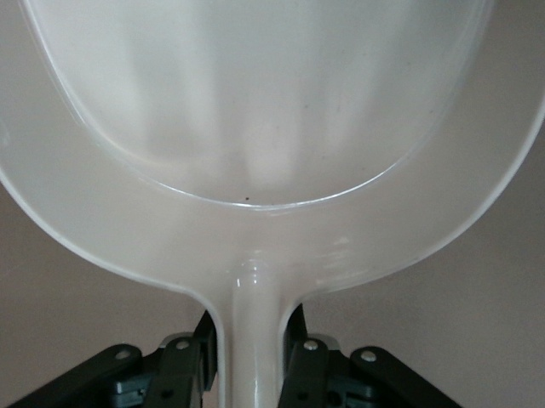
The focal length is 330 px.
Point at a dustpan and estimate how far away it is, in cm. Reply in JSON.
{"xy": [256, 119], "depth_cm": 17.4}
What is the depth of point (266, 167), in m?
0.182
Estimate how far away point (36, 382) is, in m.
0.239
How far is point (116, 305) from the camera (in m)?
0.213
